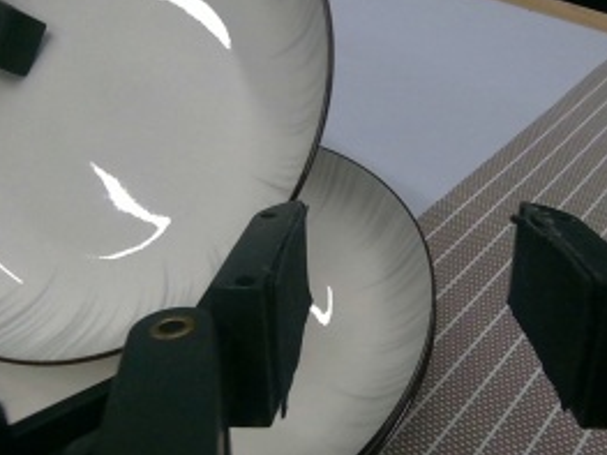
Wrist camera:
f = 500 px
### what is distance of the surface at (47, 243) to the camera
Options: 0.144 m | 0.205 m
0.205 m

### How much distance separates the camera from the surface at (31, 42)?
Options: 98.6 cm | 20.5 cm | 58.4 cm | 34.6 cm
20.5 cm

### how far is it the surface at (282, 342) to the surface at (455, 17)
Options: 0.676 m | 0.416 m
0.416 m

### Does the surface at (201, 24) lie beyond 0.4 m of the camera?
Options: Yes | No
No

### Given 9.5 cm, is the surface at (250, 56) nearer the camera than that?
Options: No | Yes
No

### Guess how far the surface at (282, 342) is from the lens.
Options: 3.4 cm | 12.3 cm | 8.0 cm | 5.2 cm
8.0 cm

